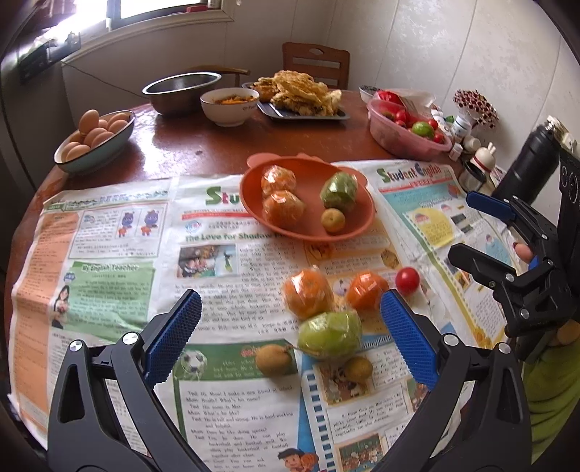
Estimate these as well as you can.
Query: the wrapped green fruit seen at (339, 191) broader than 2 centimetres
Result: Yes
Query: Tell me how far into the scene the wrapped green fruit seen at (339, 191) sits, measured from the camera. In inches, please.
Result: 9.3 inches
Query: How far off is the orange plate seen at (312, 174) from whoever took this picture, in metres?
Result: 0.294 metres
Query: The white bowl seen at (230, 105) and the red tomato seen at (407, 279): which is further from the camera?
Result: The white bowl
